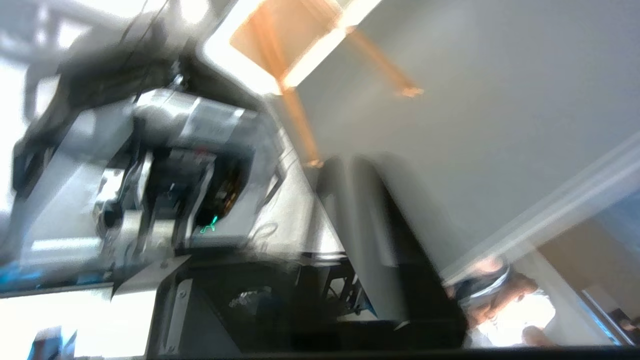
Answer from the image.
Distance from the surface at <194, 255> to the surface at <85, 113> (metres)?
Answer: approximately 0.344 metres
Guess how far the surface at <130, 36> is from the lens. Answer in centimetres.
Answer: approximately 64.6 centimetres
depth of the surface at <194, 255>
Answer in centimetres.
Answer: approximately 50.9 centimetres
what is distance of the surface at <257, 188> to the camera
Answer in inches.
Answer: approximately 33.2 inches
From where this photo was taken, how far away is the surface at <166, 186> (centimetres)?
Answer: approximately 76.1 centimetres
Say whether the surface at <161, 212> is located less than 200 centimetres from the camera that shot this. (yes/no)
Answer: yes
